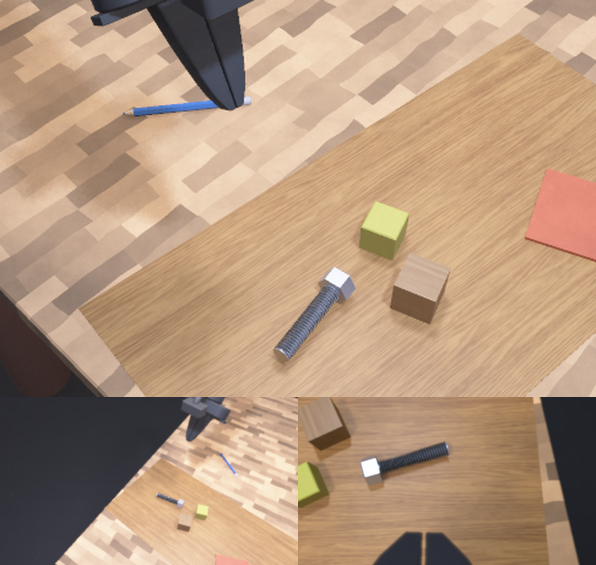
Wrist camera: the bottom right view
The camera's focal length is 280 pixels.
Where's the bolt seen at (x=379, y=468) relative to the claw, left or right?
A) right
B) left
B
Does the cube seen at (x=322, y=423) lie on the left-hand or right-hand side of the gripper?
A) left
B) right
A
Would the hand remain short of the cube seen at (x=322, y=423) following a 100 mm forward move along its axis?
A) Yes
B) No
A
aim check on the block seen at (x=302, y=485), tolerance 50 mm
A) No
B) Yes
A
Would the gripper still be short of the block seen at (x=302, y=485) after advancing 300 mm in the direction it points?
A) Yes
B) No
B
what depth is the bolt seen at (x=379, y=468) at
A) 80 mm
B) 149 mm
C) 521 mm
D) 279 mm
D
